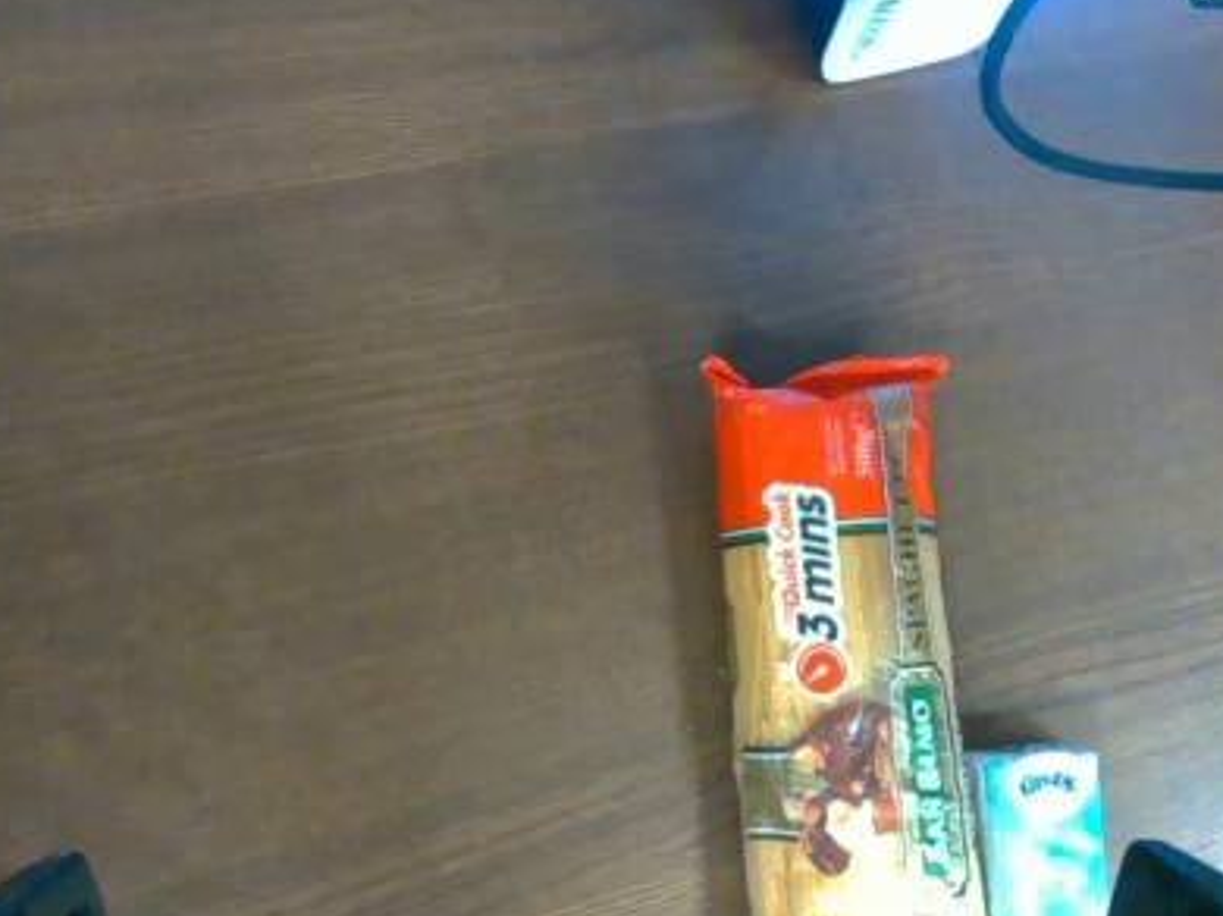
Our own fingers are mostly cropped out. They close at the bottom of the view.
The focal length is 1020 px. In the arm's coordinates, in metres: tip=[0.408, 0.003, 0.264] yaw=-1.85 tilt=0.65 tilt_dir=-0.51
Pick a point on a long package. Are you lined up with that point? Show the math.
Long package: at (851, 766)
Going straight down, the gripper lands at: (477, 773)
Error right in the picture ~ 0.127 m
Error up in the picture ~ 0.004 m
Picture right, in the arm's axes = (cos(yaw), sin(yaw)) = (cos(-1.85), sin(-1.85)) = (-0.276, -0.961)
Picture up, in the arm's axes = (-sin(yaw), cos(yaw)) = (0.961, -0.276)
Move = error right * picture right + error up * picture up = 0.127 * (-0.276, -0.961) + 0.004 * (0.961, -0.276) = (-0.031, -0.123) m
Goal = tip + move = (0.408, 0.003) + (-0.031, -0.123) = (0.377, -0.120) m
Distance to move = sqrt((-0.031)**2 + (-0.123)**2) = 0.127 m
Lined up (within 0.02 m)? 0.127 >= 0.02, so no
